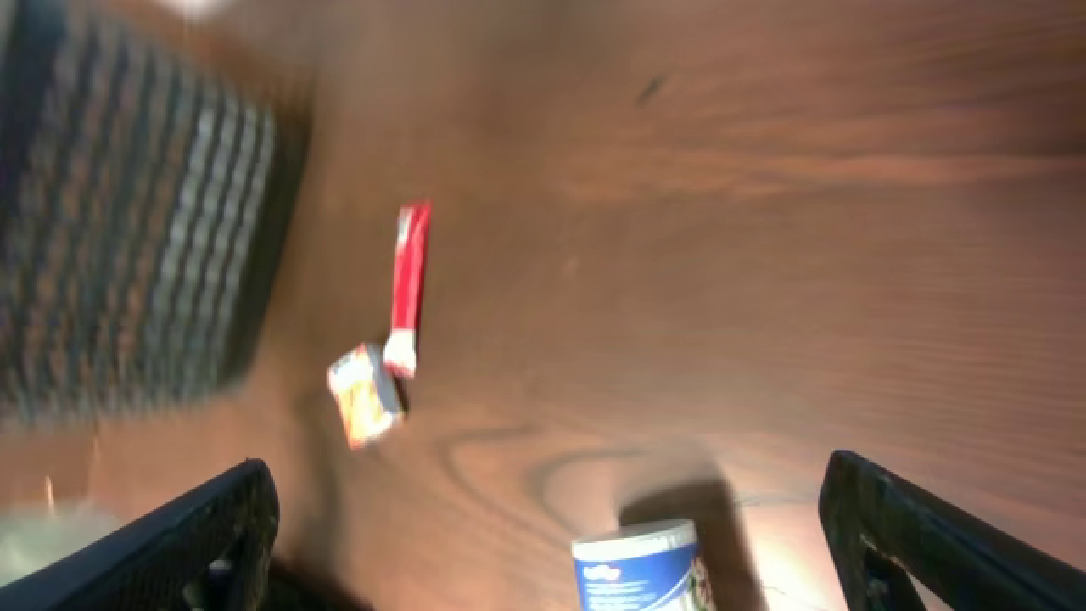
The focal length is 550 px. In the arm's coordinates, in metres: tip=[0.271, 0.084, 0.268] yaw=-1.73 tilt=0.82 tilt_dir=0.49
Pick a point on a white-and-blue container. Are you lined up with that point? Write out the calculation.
White-and-blue container: pixel (638, 562)
Going straight down, the gripper lands at: (794, 440)
Offset right in the picture ≈ -0.070 m
Offset up in the picture ≈ -0.063 m
Picture right, in the arm's axes = (cos(yaw), sin(yaw)) = (cos(-1.73), sin(-1.73)) = (-0.159, -0.987)
Picture up, in the arm's axes = (-sin(yaw), cos(yaw)) = (0.987, -0.159)
Move = offset right * picture right + offset up * picture up = -0.070 * (-0.159, -0.987) + (-0.063) * (0.987, -0.159) = (-0.051, 0.079) m
Goal = tip + move = (0.271, 0.084) + (-0.051, 0.079) = (0.220, 0.163) m
Length of the move = sqrt((-0.051)^2 + 0.079^2) = 0.094 m
Lined up (within 0.02 m)? 0.094 >= 0.02, so no
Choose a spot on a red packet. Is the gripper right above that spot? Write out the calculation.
Red packet: pixel (401, 357)
Going straight down, the gripper lands at: (794, 440)
Offset right in the picture ≈ -0.326 m
Offset up in the picture ≈ 0.064 m
Picture right, in the arm's axes = (cos(yaw), sin(yaw)) = (cos(-1.73), sin(-1.73)) = (-0.159, -0.987)
Picture up, in the arm's axes = (-sin(yaw), cos(yaw)) = (0.987, -0.159)
Move = offset right * picture right + offset up * picture up = -0.326 * (-0.159, -0.987) + 0.064 * (0.987, -0.159) = (0.115, 0.312) m
Goal = tip + move = (0.271, 0.084) + (0.115, 0.312) = (0.386, 0.396) m
Length of the move = sqrt(0.115^2 + 0.312^2) = 0.333 m
Lined up (within 0.02 m)? 0.333 >= 0.02, so no
